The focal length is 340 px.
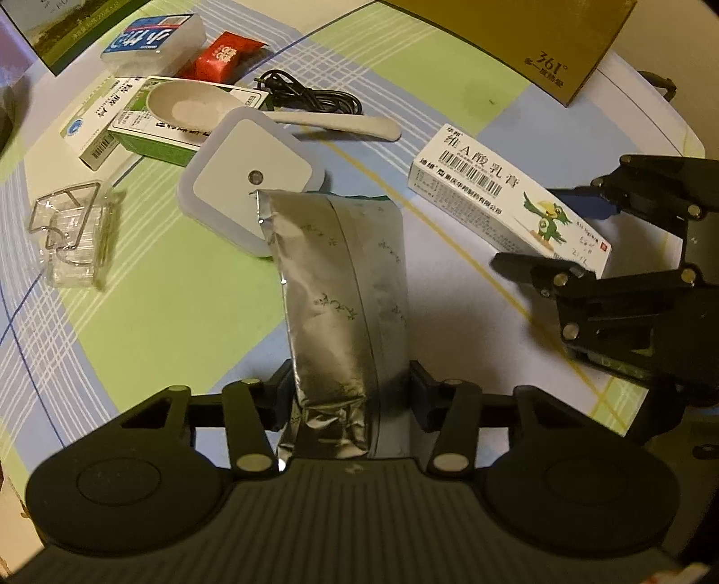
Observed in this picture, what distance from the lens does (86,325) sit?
0.175 metres

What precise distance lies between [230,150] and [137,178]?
113mm

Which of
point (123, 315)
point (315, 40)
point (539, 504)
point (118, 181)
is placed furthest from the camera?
point (315, 40)

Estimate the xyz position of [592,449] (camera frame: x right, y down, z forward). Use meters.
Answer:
(0.053, 0.036, 0.053)

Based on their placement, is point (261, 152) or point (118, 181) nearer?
point (261, 152)

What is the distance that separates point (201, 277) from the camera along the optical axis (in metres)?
0.184

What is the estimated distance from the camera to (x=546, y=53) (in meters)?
0.184

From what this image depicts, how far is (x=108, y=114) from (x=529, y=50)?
34.1 centimetres

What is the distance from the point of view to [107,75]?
0.656ft

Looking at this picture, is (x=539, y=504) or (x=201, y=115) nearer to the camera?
(x=539, y=504)

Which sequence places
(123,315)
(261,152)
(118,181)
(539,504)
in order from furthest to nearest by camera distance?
1. (118,181)
2. (123,315)
3. (261,152)
4. (539,504)

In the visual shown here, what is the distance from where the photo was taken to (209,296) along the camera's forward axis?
7.14 inches

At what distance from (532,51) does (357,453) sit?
298mm

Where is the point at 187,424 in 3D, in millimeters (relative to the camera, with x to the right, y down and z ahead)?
(-44, 36, 75)

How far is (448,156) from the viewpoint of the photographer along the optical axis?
17.0 cm

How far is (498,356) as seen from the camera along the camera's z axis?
17.1cm

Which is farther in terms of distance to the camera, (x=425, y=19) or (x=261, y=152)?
(x=425, y=19)

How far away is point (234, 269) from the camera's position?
0.185 metres

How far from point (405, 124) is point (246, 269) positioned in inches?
5.55

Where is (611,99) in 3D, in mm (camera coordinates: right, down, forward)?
(259, -188, 223)

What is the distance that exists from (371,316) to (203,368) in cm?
11.0

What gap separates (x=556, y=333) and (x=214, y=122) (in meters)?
0.237

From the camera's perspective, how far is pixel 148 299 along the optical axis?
180 millimetres
